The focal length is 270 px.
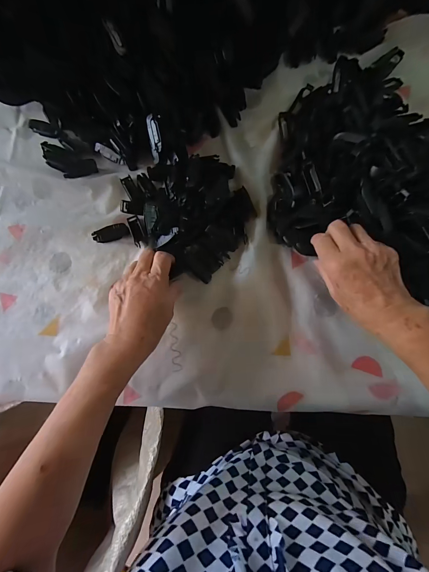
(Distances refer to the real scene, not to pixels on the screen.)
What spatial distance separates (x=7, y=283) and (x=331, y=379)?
0.452 metres

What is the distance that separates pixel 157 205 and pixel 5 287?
23.9 centimetres

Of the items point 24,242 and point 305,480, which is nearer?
point 305,480

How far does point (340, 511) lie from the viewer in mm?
314

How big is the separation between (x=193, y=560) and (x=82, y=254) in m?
0.370

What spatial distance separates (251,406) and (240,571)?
148 millimetres

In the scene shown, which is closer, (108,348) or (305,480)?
(108,348)

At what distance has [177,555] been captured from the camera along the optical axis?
0.809 ft

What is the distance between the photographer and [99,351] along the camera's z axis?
0.965 feet

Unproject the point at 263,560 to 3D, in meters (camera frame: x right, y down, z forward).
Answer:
(0.045, 0.249, 0.248)

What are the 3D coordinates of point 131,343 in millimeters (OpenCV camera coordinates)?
(-89, 62, 295)

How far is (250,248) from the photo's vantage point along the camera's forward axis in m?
0.381

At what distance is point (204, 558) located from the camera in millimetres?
254

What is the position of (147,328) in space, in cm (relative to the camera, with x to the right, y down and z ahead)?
(-7.3, 4.6, 30.0)

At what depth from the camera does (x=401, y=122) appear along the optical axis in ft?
1.262

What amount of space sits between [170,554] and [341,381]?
0.836 ft

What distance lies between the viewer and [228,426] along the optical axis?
0.432 m

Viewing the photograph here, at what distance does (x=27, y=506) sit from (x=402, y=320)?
15.17 inches

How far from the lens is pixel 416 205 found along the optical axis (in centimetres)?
35.4

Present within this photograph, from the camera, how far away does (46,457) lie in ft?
0.823

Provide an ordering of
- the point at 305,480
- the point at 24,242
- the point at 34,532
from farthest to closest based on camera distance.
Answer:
the point at 24,242
the point at 305,480
the point at 34,532

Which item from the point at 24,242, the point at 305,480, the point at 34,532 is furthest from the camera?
the point at 24,242
